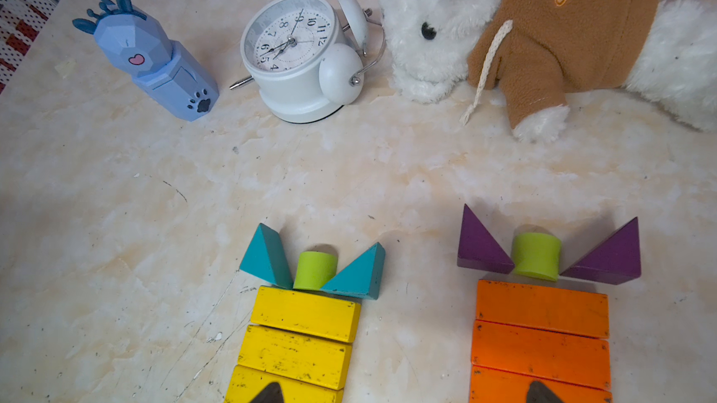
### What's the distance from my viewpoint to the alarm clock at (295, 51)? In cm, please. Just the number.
28.0

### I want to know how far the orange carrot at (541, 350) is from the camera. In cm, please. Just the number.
19.8

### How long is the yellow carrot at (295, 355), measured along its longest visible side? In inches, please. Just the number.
3.6

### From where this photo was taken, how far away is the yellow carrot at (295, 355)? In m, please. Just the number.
0.224

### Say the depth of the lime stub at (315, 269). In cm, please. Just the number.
24.2

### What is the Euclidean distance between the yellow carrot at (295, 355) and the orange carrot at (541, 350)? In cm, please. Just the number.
18.4

